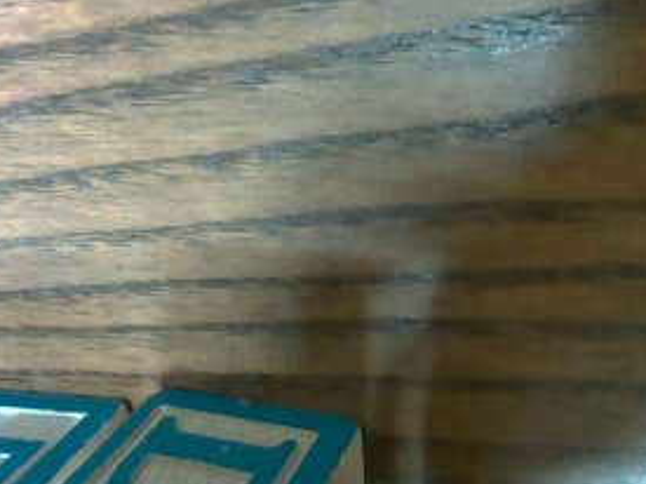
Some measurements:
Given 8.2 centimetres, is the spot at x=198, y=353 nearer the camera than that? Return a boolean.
False
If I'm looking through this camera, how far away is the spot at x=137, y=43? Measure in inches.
Roughly 3.4 inches.
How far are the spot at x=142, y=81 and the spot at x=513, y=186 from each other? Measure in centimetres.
Roughly 4.3 centimetres.
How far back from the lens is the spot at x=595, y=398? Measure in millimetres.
Roughly 84 millimetres.
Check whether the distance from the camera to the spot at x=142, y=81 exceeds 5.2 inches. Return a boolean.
False
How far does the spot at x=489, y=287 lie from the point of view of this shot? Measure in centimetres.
Roughly 8.3 centimetres.
